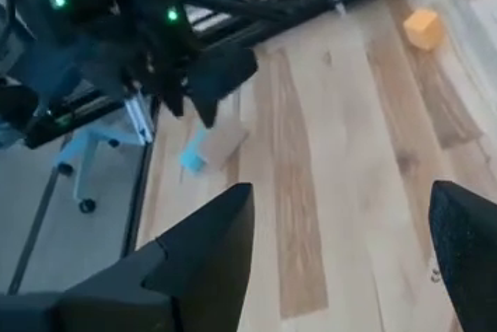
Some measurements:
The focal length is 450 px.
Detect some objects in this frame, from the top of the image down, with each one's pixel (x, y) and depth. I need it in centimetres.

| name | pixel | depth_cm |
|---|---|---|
| orange block | [424, 28] | 49.8 |
| office chair | [84, 142] | 226.2 |
| blue block | [189, 158] | 56.1 |

